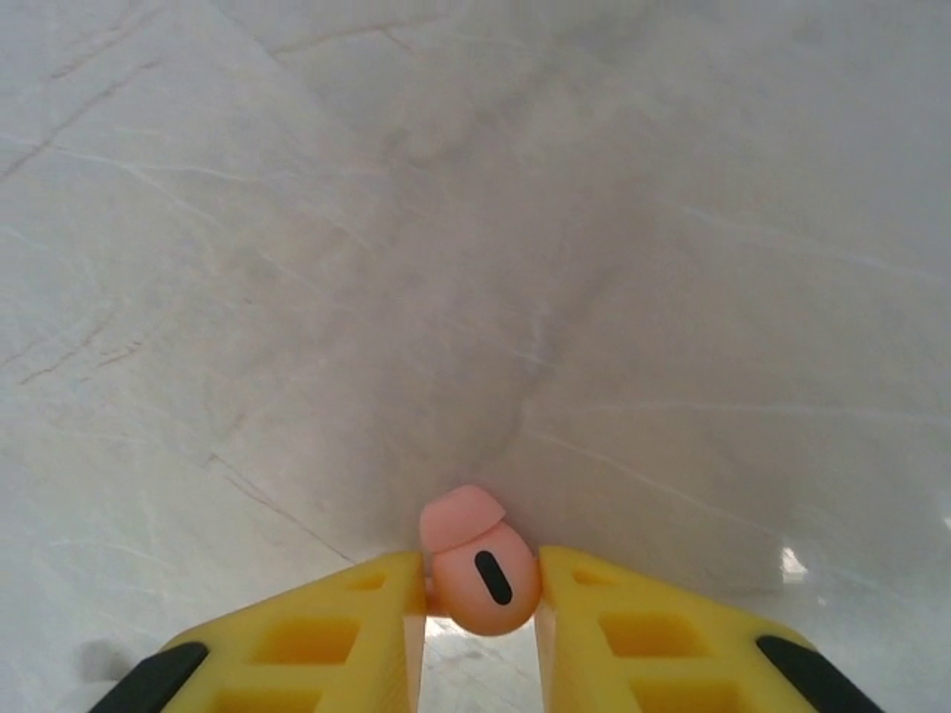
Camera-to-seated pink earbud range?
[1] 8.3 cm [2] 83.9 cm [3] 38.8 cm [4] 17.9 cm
[1] 8.3 cm
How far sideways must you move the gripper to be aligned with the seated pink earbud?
right: 0.1 cm
